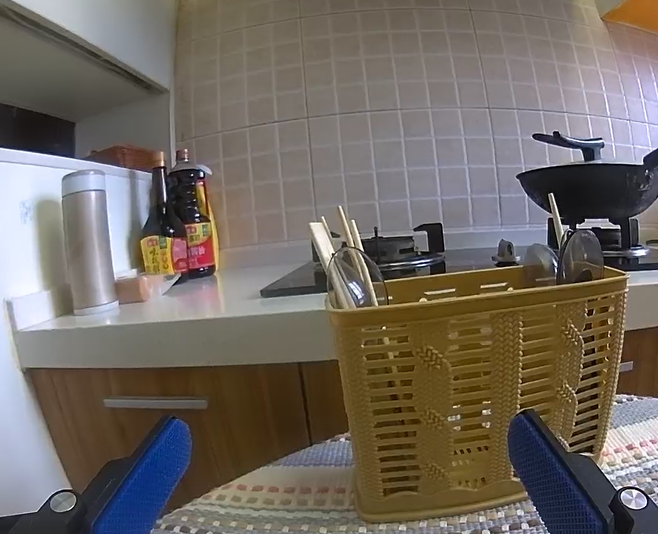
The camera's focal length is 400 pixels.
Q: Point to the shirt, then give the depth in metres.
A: I don't see any shirt in this image.
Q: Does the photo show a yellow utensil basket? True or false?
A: True.
